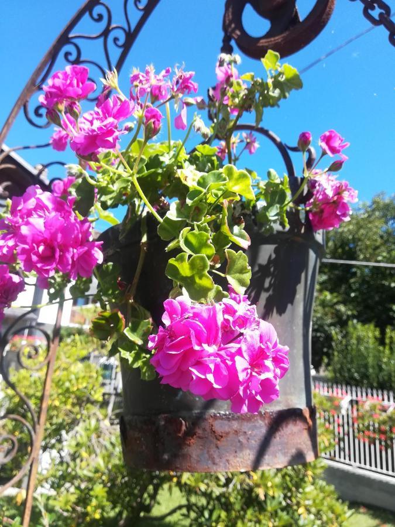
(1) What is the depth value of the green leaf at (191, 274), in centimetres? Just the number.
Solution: 52.0
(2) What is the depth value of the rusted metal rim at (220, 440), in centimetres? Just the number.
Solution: 60.4
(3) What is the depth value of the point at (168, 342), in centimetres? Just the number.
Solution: 48.3
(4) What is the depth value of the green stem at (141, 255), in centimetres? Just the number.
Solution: 65.4
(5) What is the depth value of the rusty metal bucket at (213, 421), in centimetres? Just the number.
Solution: 60.9
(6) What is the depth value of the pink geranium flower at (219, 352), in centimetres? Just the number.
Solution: 47.3
